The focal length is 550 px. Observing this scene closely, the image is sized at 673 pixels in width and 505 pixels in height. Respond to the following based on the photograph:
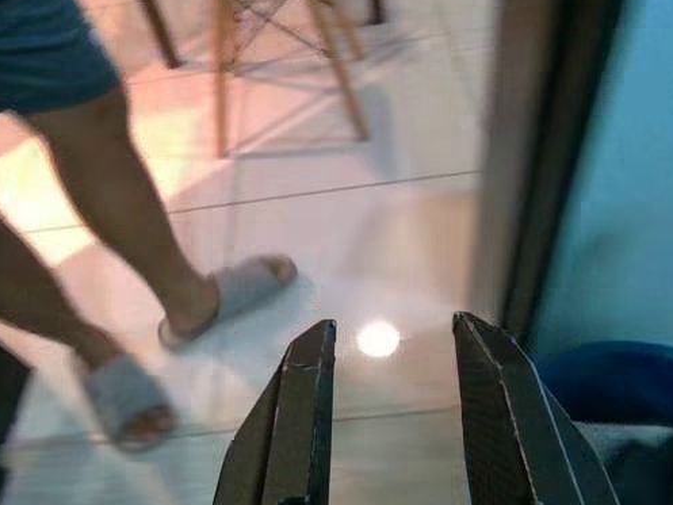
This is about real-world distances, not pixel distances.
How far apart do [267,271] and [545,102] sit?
2.145 ft

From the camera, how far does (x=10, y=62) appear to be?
0.50 meters

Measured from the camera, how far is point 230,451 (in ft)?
0.26

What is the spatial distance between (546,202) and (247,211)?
0.78 m

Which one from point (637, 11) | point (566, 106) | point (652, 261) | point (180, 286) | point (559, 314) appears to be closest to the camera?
point (637, 11)

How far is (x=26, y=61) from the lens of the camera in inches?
20.06

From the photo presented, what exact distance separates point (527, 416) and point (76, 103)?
0.60 meters

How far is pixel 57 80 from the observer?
0.54 metres

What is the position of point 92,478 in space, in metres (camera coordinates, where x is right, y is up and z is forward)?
(-0.382, -0.355, 0.849)

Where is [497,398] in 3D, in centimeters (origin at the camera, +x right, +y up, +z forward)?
(2.4, -2.2, 8.3)

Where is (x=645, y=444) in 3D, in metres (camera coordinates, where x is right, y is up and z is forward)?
(0.322, -0.201, 0.575)

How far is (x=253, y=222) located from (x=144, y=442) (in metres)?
0.47

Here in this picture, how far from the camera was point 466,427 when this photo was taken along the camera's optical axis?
0.325 ft

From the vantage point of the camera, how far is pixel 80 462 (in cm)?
86.5

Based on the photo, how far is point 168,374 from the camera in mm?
920

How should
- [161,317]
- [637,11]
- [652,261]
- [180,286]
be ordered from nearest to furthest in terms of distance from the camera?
[637,11] < [652,261] < [180,286] < [161,317]

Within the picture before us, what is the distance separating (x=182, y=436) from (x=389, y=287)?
1.372 ft

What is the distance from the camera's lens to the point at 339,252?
103.2cm

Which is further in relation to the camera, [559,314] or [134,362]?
[134,362]

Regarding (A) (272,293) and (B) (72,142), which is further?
(A) (272,293)

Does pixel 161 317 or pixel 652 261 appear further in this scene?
pixel 161 317

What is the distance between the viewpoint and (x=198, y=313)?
90.4 cm

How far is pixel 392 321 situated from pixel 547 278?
1.379ft
